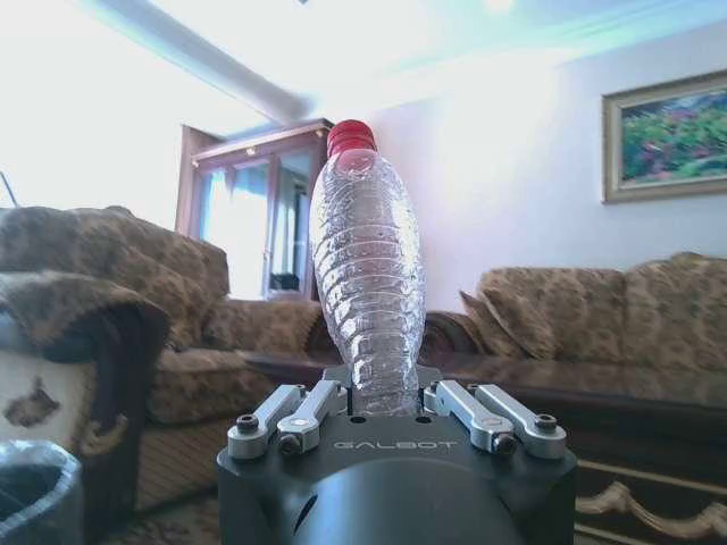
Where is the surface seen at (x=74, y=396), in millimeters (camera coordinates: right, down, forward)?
(-683, 294, 1063)

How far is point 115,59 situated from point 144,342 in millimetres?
2665

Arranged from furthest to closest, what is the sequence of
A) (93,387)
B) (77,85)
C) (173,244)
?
(77,85) > (173,244) > (93,387)

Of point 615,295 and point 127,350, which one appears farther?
point 615,295

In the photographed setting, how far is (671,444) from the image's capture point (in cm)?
56.6

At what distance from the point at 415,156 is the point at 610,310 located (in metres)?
1.692

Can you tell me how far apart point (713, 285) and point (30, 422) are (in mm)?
2496

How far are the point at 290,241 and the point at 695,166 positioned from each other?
248.4 centimetres

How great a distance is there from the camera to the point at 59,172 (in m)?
3.230

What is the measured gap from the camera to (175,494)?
50.03 inches

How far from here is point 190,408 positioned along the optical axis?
49.46 inches

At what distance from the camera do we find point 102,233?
5.515 ft

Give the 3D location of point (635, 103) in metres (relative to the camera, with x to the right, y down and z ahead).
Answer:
(1.539, -0.951, 2.435)

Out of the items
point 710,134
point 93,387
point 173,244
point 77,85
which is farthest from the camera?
point 77,85

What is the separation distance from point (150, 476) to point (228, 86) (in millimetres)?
2949

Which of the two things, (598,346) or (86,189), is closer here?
(598,346)

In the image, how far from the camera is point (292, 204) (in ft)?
10.898

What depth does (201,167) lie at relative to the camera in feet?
12.979

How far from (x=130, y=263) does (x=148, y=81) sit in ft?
7.207

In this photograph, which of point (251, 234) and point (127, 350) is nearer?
point (127, 350)

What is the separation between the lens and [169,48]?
2950 mm

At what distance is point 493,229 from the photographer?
2812mm

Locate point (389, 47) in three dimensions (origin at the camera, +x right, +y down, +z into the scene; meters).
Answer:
(0.214, -1.557, 3.011)
